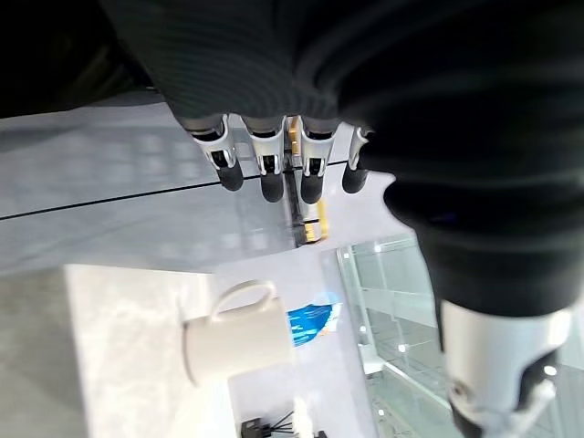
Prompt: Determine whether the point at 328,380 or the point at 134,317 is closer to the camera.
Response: The point at 134,317 is nearer.

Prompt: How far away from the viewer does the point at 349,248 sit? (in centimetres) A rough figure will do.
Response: About 66cm.

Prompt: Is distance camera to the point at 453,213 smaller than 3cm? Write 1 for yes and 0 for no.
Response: 0

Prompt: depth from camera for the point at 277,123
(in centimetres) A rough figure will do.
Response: The point at 277,123 sits about 11cm away.

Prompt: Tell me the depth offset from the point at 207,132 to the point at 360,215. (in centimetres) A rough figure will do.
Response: By about 57cm.

